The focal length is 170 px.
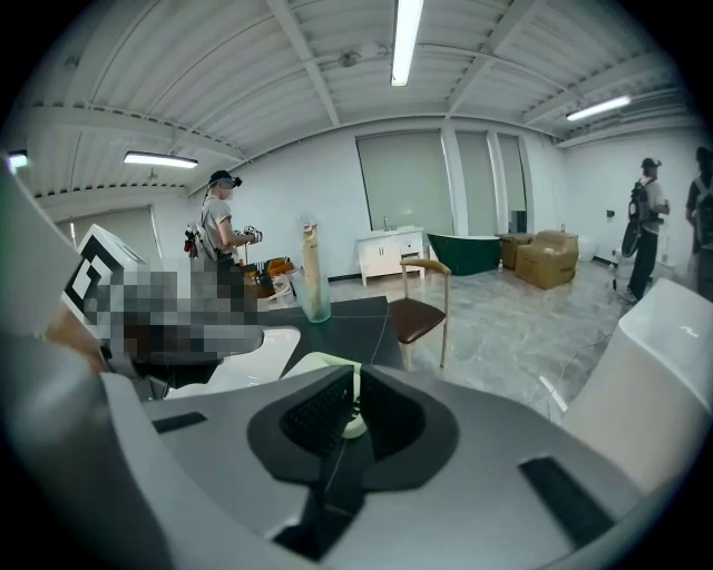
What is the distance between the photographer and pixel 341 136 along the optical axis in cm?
224.3

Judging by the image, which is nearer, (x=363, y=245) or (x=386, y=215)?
(x=363, y=245)

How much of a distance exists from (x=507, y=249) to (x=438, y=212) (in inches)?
50.57

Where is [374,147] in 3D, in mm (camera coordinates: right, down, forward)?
(302, -2264, 2344)

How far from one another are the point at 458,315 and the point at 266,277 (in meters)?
2.01

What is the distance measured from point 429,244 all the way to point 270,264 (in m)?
2.68

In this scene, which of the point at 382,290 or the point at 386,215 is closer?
the point at 382,290

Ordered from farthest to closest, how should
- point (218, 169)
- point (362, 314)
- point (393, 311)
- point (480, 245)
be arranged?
point (218, 169)
point (480, 245)
point (393, 311)
point (362, 314)

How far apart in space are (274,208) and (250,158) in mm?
1071

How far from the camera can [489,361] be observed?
2.870 ft

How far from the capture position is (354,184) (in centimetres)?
252.1

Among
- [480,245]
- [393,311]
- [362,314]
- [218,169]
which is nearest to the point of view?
[362,314]

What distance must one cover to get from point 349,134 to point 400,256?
221.7 cm

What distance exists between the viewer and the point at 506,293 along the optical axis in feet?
5.06

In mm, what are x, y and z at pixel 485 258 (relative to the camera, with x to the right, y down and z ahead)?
(1919, -356, 2132)

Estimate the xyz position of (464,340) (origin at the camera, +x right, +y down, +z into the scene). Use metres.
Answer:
(0.827, 0.445, 1.126)

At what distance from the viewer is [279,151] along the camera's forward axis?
2369 mm

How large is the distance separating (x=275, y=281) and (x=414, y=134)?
10.738ft

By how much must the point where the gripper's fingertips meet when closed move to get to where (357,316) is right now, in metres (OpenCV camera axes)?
(0.007, 0.020, 0.243)

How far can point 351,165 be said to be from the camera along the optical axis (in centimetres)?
241.9

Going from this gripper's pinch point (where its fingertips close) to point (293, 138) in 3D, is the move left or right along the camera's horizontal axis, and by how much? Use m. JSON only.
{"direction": "left", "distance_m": 1.025}

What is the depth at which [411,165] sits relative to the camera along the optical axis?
239.1 cm

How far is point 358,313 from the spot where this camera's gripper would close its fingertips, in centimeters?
25.7

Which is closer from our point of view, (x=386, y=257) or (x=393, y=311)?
(x=393, y=311)

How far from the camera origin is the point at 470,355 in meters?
0.97

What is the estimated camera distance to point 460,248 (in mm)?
2094

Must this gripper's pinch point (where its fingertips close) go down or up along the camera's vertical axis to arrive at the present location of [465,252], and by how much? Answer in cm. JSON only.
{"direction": "up", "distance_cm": 48.2}
